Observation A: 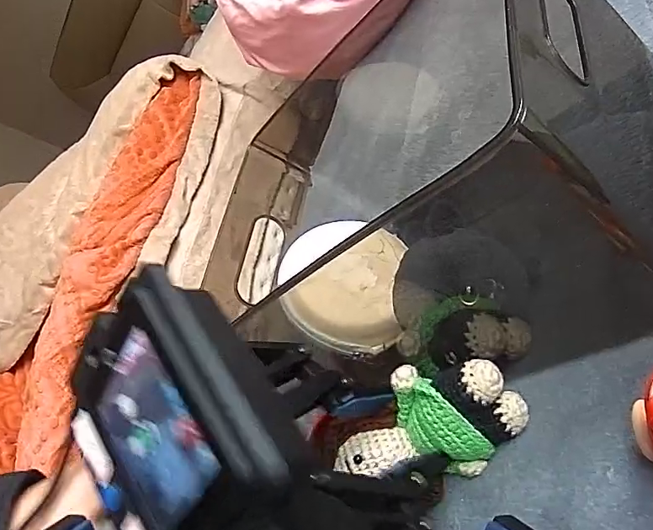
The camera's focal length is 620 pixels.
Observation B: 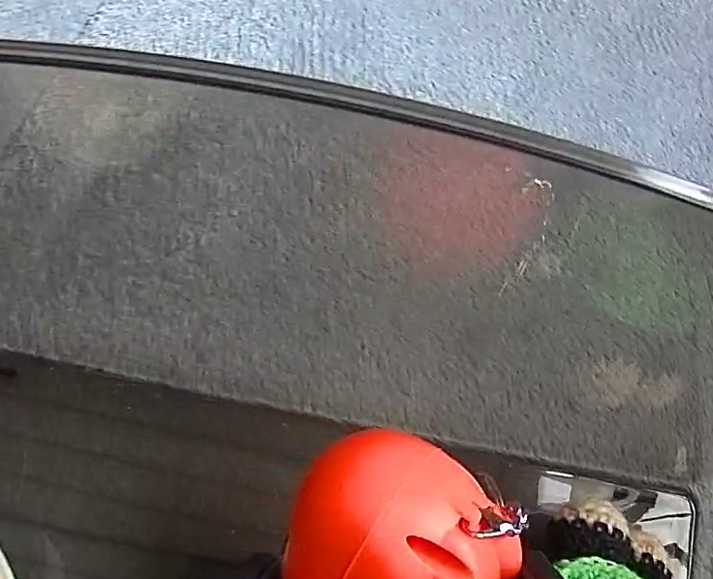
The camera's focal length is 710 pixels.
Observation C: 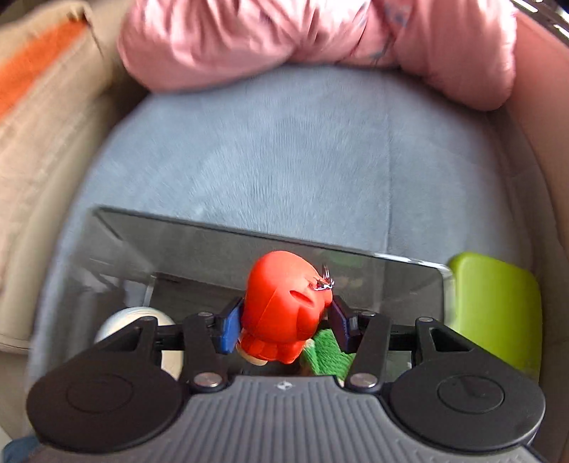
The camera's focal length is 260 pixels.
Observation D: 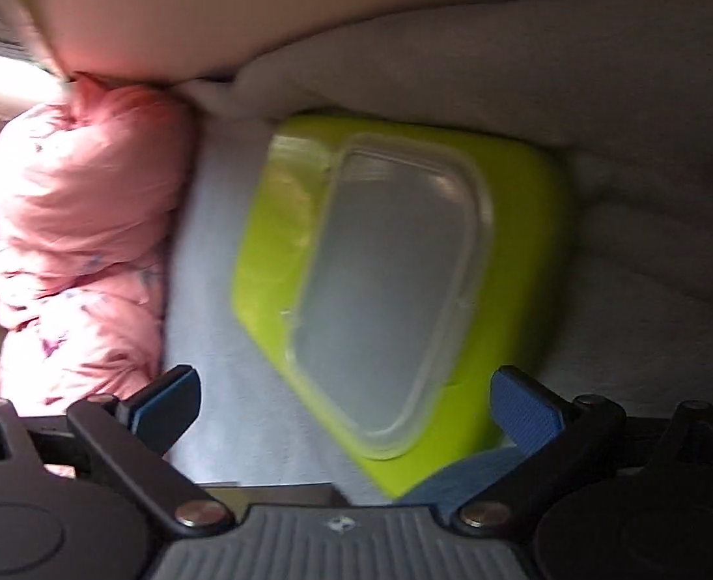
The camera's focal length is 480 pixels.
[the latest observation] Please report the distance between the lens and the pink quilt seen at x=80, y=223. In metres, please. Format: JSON {"answer_m": 0.732}
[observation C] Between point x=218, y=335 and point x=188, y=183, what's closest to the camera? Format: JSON {"answer": "point x=218, y=335"}
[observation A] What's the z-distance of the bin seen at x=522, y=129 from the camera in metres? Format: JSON {"answer_m": 0.193}
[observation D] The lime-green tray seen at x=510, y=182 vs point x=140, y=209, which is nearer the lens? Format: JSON {"answer": "lime-green tray seen at x=510, y=182"}
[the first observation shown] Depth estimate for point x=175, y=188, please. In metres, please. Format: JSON {"answer_m": 1.009}
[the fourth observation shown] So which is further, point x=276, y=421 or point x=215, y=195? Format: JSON {"answer": "point x=215, y=195"}
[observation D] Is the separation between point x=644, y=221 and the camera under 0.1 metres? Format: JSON {"answer": false}
